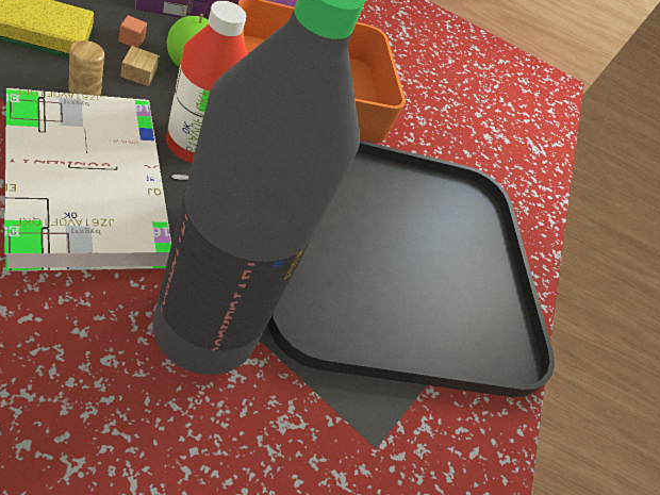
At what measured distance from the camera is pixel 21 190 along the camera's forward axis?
1.700 feet

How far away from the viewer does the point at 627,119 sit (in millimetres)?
2609

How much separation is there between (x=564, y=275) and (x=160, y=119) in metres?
1.523

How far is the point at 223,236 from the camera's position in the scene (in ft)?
1.234

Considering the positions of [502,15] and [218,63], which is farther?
[502,15]

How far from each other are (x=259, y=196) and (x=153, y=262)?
0.750 feet

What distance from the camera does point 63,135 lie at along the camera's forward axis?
22.37 inches

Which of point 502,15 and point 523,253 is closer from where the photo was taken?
point 523,253

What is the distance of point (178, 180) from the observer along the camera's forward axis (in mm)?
614

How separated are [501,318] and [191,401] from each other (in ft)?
1.072

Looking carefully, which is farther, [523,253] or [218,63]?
[523,253]

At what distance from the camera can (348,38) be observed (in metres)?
0.313

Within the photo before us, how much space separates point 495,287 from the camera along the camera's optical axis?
2.201ft

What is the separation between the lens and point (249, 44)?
78.3 centimetres

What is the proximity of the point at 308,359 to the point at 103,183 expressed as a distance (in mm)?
233

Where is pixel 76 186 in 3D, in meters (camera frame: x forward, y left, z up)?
(0.539, 0.216, 0.052)

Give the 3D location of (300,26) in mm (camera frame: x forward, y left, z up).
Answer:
(304, 14, 104)

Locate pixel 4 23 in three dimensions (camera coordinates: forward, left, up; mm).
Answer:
(630, 323, 222)

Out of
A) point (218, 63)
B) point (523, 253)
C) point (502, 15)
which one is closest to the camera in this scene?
point (218, 63)

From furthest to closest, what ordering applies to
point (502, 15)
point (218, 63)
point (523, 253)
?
point (502, 15) > point (523, 253) > point (218, 63)

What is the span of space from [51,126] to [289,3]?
14.12 inches

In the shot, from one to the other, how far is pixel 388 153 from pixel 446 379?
28.2 centimetres

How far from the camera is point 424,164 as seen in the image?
0.747m
